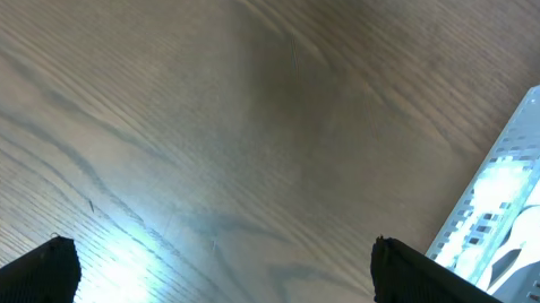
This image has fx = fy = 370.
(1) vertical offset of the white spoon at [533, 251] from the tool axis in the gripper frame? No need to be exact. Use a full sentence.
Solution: For the arm to point straight at the white spoon at [533, 251], its up/down shift in the gripper frame is 21cm down.
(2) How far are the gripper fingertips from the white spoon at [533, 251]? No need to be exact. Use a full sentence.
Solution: The Euclidean distance from the gripper fingertips to the white spoon at [533, 251] is 44cm.
